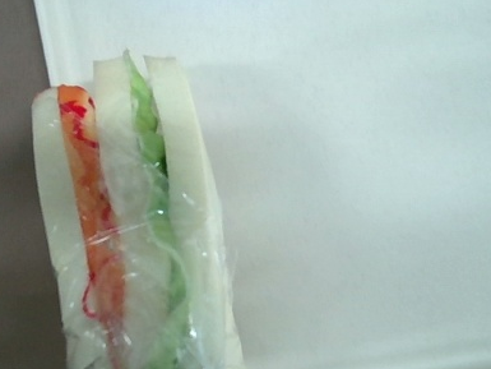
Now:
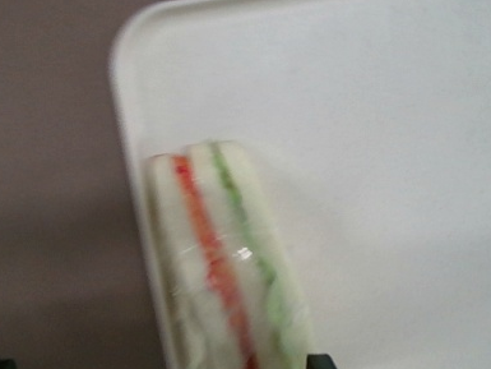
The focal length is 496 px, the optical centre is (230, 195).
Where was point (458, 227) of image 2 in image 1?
[462, 142]
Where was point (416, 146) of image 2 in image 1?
[420, 31]
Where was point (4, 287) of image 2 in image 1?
out of view
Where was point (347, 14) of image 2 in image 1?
out of view
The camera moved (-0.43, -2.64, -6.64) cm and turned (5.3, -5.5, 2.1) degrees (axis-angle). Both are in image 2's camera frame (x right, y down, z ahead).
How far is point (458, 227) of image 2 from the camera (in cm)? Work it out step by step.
In image 1: (462, 142)
Lens distortion: small
Corrected for the turn = (462, 142) rotated by (-5.3, 5.5, -2.1) degrees = (520, 177)
Disparity in x = 520 - 458 = 62 px
Pixels from centre = 520 - 230 = 290 px
Depth = (focal length * move right - pixels from centre * move ahead) / disparity = (496 * (-0.43) - 290 * (-6.64)) / 62 = (-213.28 - (-1925.6)) / 62 = 1712.32 / 62 = 27.6 cm
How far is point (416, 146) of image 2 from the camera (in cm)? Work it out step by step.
In image 1: (420, 31)
Lens distortion: small
Corrected for the turn = (420, 31) rotated by (-5.3, 5.5, -2.1) degrees = (465, 67)
Disparity in y = 67 - 146 = -79 px
Pixels from centre = 67 - 195 = -128 px
Depth = (focal length * move down - pixels from centre * move ahead) / disparity = (496 * (-2.64) - (-128) * (-6.64)) / (-79) = (-1309.44 - 849.92) / (-79) = -2159.36 / (-79) = 27.3 cm
